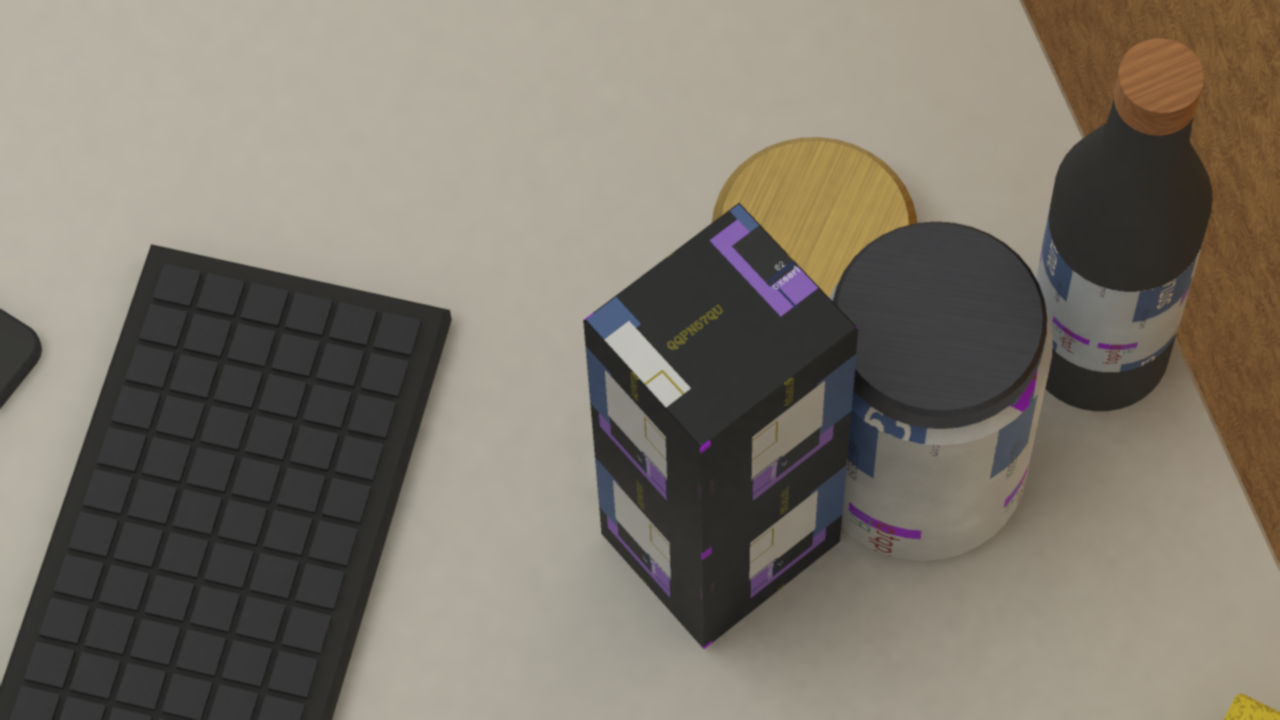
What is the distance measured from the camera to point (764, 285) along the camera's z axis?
4.057 ft

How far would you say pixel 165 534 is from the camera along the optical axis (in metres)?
1.412

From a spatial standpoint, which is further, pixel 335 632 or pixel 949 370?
pixel 335 632

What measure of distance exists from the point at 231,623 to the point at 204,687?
0.029m

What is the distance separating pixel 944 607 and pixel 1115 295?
0.153m

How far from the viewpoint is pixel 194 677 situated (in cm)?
138.6

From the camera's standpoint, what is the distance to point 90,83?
4.964ft

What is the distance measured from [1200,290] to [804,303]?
2.047ft

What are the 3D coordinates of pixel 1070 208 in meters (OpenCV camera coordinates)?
(0.161, -0.057, 1.315)

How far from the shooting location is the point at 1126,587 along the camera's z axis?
1408mm

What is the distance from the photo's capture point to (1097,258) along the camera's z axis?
51.87 inches

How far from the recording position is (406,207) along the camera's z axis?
4.873 feet

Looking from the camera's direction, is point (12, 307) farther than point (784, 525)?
Yes

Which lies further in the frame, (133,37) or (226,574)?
(133,37)

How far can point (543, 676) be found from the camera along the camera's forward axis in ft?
4.587

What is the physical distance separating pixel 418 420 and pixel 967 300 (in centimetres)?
25.5

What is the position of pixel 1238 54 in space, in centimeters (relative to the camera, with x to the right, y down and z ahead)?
(27.8, -14.2, 162.8)

